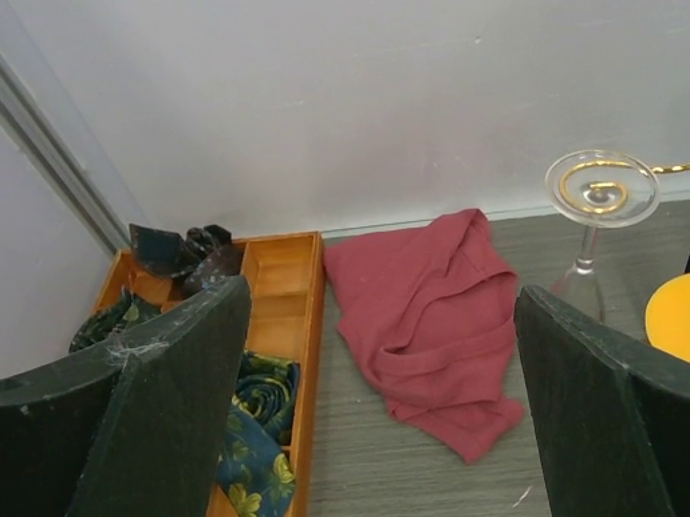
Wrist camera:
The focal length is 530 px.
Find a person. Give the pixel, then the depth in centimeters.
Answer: I can't see the person here.
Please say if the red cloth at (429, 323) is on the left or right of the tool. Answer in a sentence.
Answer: Aligning the TCP with the red cloth at (429, 323) requires a shift to the right.
